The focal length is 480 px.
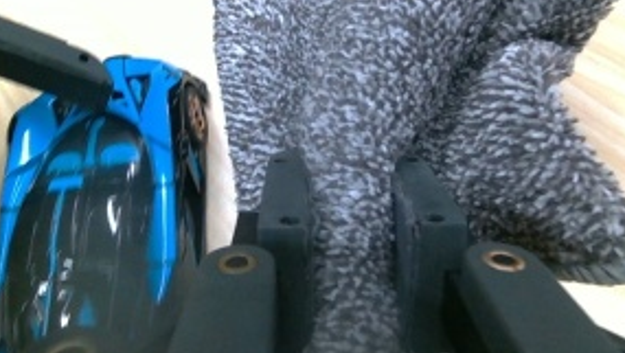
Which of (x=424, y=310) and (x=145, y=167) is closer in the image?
(x=424, y=310)

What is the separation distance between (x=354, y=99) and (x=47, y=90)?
0.399 feet

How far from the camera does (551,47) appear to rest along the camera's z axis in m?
0.090

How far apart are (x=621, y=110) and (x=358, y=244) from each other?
0.134 metres

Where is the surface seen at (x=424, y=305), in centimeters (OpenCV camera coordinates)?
(1.5, 1.8, 6.6)

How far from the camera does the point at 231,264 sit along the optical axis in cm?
5.9

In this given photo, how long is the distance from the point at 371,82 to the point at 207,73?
0.130m

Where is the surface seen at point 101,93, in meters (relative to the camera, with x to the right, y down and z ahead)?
(-0.070, -0.028, 0.157)

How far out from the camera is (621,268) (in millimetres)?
82

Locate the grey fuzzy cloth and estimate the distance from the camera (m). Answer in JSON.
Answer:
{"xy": [450, 62], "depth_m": 0.083}

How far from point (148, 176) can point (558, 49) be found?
118 millimetres

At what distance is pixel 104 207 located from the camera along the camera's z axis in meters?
0.140

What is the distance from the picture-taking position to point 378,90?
78 mm

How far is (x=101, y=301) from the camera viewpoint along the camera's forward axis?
13.1 cm

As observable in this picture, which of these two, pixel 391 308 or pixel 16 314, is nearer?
pixel 391 308

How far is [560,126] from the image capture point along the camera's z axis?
84 millimetres

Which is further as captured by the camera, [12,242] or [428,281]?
[12,242]

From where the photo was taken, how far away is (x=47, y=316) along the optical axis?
0.429 ft
